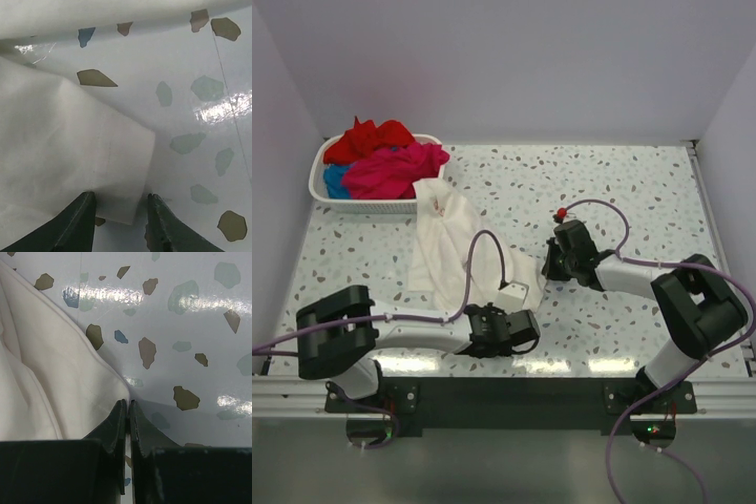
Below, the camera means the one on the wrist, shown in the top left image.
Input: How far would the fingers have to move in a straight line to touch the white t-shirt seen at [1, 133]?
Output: 62 mm
